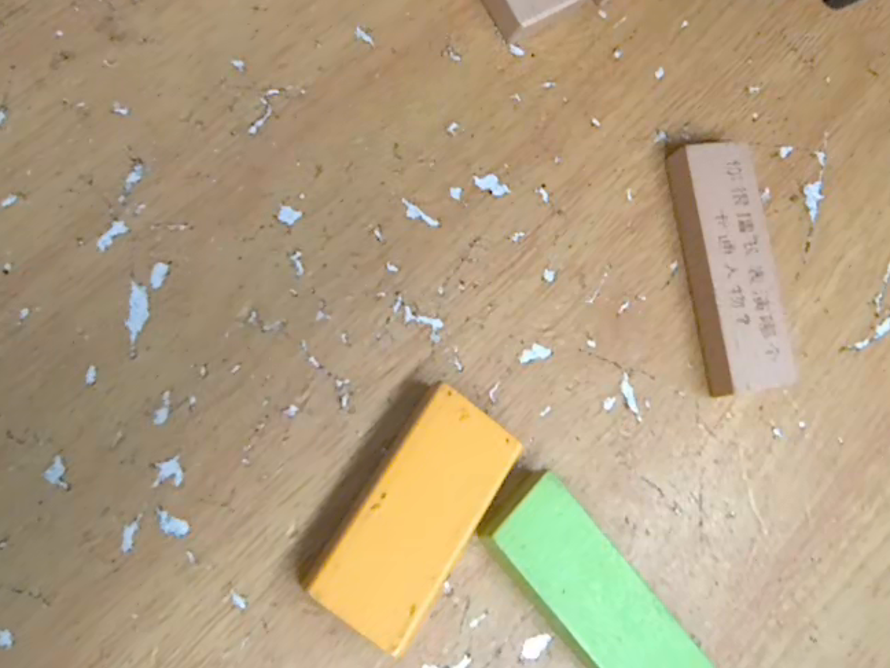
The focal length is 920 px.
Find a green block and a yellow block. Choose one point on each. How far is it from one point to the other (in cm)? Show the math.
Green block: pixel (551, 544), depth ≈ 25.3 cm
Yellow block: pixel (377, 579), depth ≈ 23.4 cm
Difference across the image ≈ 4.5 cm
Depth difference = 25.3 - 23.4 = 1.9 cm
Straight-line distance = √(difference across the image² + depth difference²) = √(4.5² + 1.9²) = 4.9 cm
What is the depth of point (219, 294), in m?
0.25
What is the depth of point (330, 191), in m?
0.27
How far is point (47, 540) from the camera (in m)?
0.22
